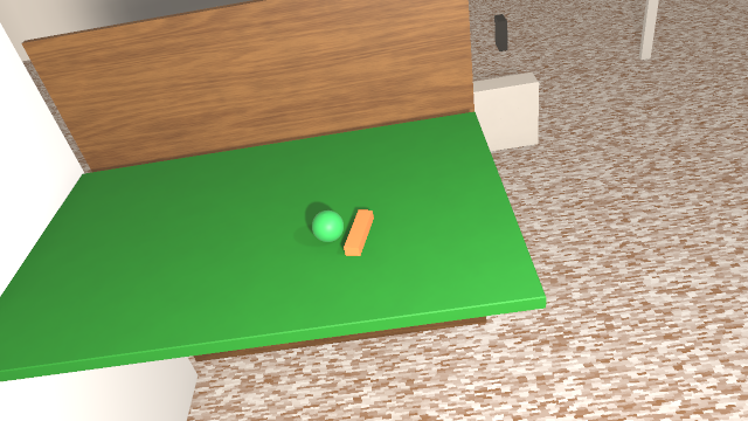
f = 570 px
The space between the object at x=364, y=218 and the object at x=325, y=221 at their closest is 15mm.
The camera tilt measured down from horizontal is 37 deg.
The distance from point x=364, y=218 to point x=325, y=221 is 91mm.
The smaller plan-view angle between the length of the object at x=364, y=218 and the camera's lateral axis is 77 deg.
